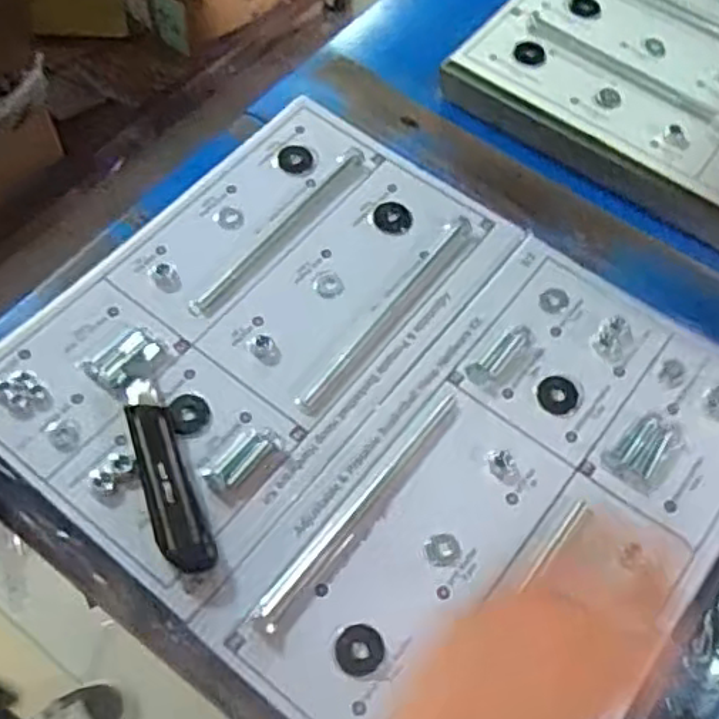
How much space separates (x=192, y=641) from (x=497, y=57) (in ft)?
1.968

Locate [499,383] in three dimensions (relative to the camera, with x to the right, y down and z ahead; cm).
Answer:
(10.5, 1.8, 59.9)

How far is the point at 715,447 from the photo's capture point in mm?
578

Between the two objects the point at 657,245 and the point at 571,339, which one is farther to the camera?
the point at 657,245

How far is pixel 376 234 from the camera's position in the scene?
2.177 feet

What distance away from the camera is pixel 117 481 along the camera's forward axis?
0.540 m

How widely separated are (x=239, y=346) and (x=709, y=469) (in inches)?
14.00

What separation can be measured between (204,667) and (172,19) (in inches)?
76.04

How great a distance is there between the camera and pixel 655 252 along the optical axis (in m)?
0.714

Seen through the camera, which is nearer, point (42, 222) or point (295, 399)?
point (295, 399)

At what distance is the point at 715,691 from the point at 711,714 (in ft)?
0.046

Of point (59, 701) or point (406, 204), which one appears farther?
point (59, 701)

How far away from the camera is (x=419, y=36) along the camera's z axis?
909 millimetres

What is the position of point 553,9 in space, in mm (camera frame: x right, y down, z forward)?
(200, -362, 826)

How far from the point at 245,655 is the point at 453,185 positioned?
16.50 inches

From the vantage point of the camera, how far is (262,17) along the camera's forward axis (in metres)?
2.066

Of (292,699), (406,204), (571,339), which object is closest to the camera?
(292,699)

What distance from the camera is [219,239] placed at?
2.158ft

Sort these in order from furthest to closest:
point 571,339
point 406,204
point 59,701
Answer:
point 59,701
point 406,204
point 571,339

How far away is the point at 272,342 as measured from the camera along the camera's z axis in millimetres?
609

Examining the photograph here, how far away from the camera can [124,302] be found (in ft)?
2.032

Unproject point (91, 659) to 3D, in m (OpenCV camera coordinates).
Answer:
(-0.475, 0.533, 1.403)

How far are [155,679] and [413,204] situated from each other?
105.1 cm
